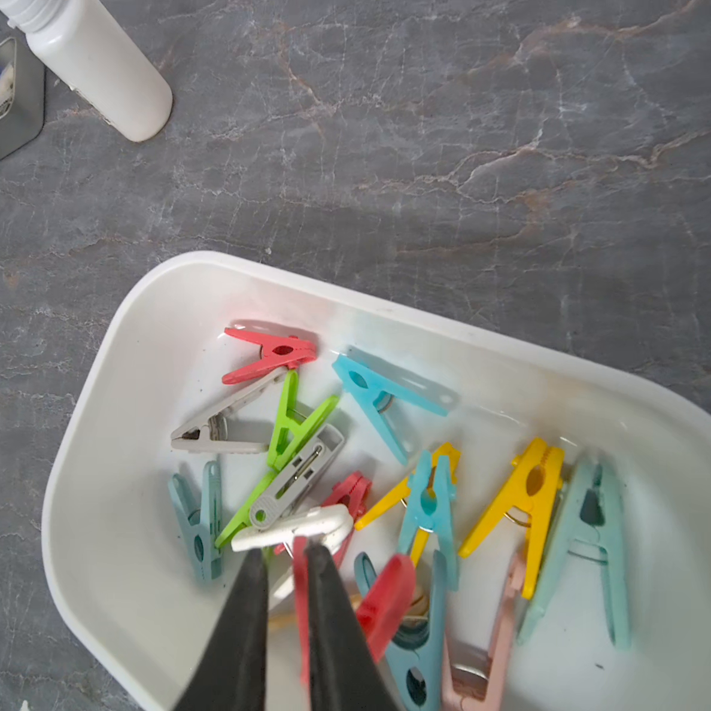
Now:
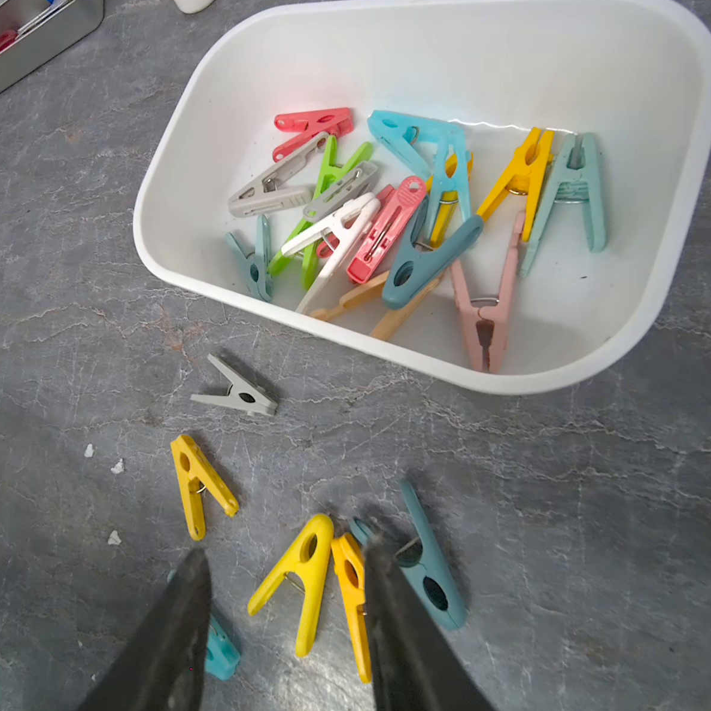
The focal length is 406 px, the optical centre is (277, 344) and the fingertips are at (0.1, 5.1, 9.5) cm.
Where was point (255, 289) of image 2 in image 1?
[199, 570]
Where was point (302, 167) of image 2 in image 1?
[257, 396]
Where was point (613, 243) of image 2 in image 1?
[639, 635]
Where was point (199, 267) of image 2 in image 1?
[138, 520]
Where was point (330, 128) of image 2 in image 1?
[290, 363]
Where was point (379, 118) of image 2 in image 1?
[346, 368]
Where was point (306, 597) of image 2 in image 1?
out of view
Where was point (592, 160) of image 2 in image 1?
[614, 517]
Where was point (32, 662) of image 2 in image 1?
out of view
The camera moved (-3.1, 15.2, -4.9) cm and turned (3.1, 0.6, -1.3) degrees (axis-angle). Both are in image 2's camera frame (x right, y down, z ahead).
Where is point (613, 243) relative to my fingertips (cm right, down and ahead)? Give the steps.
Same point in image 1: (639, 635)
Lens distortion: small
With the camera's turn undone = (639, 635) rotated by (-3.1, -0.6, 1.3) degrees = (639, 675)
Parallax in y = 675 - 243 = 432 px
Pixels from centre = 675 - 344 = 331 px
Depth = (focal length × move down - pixels from centre × move ahead) / parallax = (406 × 15.2 - 331 × (-4.9)) / 432 = (6171.2 - (-1621.9)) / 432 = 7793.1 / 432 = 18.0 cm
Right of the camera ≈ 14.9 cm
Down from the camera ≈ -4.2 cm
Offset = (right, down, depth) - fingertips = (14.9, -4.2, 18.0) - (0.1, 5.1, 9.5) = (14.8, -9.3, 8.5) cm
Is that point where the fingertips would close? no
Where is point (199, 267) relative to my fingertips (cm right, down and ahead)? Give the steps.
Same point in image 1: (138, 520)
Lens distortion: small
With the camera's turn undone = (138, 520) rotated by (-3.1, -0.6, 1.3) degrees = (125, 544)
Parallax in y = 544 - 267 = 277 px
Pixels from centre = 544 - 344 = 200 px
Depth = (focal length × move down - pixels from centre × move ahead) / parallax = (406 × 15.2 - 200 × (-4.9)) / 277 = (6171.2 - (-980)) / 277 = 7151.2 / 277 = 25.8 cm
Right of the camera ≈ -5.0 cm
Down from the camera ≈ -4.5 cm
Offset = (right, down, depth) - fingertips = (-5.0, -4.5, 25.8) - (0.1, 5.1, 9.5) = (-5.1, -9.6, 16.3) cm
Is that point where the fingertips would close? no
